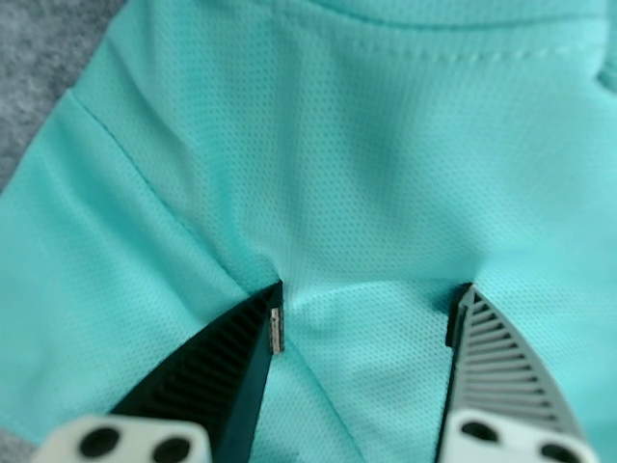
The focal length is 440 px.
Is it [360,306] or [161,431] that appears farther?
[360,306]

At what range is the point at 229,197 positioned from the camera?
0.114 meters

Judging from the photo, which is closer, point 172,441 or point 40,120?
point 172,441

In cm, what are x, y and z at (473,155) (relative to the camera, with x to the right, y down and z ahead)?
(4.1, -1.7, 10.4)

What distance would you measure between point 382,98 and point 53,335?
109 millimetres

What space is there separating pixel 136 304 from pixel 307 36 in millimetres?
84

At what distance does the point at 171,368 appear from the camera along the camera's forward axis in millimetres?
89

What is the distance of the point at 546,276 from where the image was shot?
0.123 m

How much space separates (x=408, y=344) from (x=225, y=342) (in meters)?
0.059

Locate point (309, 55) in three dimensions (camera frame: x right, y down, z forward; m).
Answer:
(0.002, -0.039, 0.100)

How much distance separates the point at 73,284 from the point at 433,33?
109 millimetres

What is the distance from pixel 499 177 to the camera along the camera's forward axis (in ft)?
0.350

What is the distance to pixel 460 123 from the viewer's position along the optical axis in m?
0.101

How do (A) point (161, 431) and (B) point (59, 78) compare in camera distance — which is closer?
(A) point (161, 431)

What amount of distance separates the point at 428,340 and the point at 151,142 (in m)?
0.097

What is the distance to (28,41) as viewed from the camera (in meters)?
0.098

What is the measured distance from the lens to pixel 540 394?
0.268ft

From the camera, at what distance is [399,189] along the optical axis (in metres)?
0.110

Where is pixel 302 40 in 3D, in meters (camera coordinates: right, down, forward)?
(0.001, -0.042, 0.099)

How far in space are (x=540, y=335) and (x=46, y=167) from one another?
0.143 m

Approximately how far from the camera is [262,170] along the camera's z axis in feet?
0.366
